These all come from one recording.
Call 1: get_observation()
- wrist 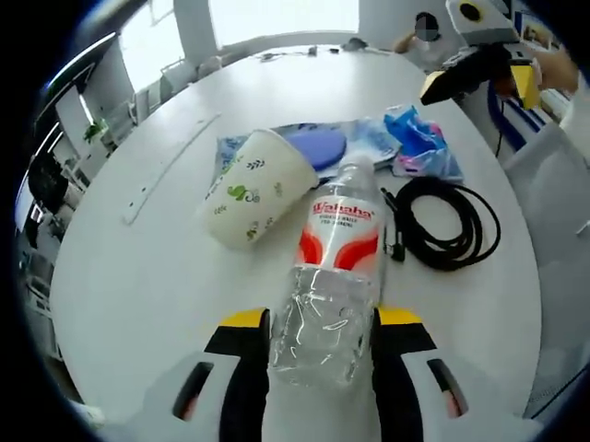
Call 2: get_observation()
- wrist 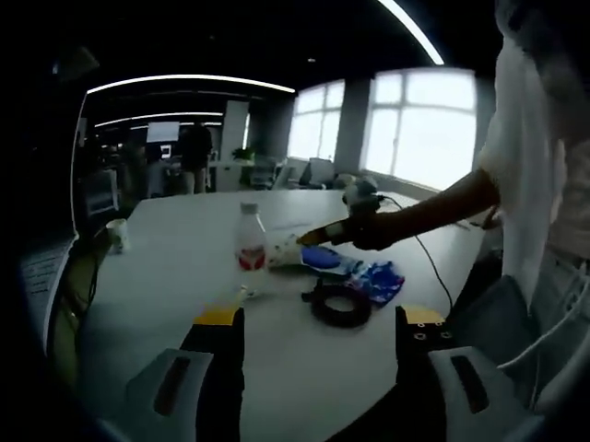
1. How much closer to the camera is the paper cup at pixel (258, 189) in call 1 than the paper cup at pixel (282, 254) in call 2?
11.3 in
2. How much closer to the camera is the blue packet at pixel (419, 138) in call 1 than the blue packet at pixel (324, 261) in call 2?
10.7 in
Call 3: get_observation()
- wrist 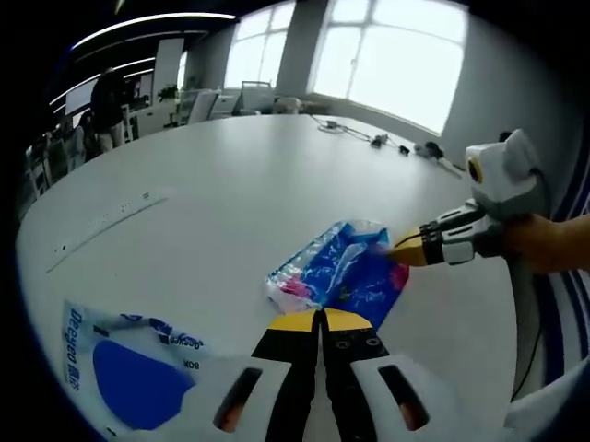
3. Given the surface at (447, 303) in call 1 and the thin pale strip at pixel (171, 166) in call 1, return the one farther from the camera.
the thin pale strip at pixel (171, 166) in call 1
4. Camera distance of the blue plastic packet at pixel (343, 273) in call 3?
about 6.5 in
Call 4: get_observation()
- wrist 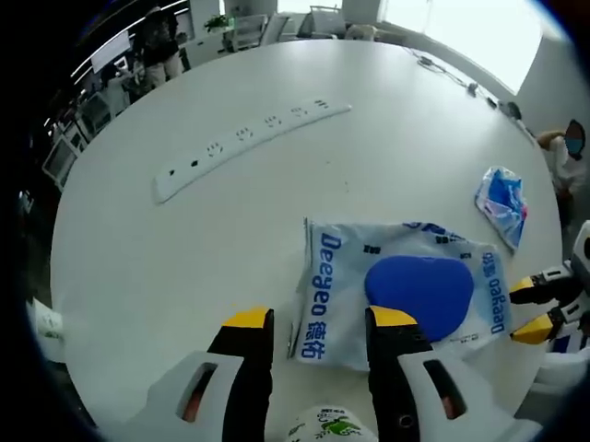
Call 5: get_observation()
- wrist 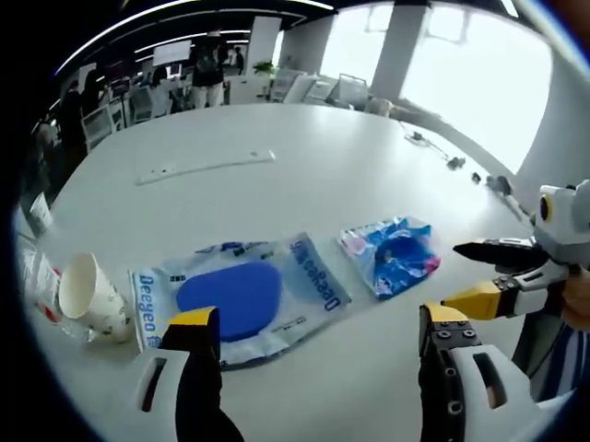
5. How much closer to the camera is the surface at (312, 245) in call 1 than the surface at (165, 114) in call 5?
63.4 in
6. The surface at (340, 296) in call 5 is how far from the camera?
about 6.8 in
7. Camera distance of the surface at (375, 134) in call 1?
about 8.4 in
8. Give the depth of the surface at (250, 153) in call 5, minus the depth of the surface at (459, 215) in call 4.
7.9 in
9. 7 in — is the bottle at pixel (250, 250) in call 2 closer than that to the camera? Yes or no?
no
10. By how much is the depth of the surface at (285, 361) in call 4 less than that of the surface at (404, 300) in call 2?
10.2 in
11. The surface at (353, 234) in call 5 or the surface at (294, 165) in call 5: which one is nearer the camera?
the surface at (353, 234) in call 5
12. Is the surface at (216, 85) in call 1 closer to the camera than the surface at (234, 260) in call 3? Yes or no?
no
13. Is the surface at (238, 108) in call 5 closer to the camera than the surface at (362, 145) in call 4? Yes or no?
no
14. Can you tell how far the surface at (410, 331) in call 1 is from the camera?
about 3.1 in
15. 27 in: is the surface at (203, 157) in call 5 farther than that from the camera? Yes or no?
no
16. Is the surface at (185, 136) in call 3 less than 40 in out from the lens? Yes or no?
yes
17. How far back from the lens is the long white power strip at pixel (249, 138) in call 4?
about 8.5 in
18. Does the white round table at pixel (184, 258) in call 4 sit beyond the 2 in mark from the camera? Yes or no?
yes
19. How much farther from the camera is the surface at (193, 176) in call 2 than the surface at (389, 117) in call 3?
24.7 in
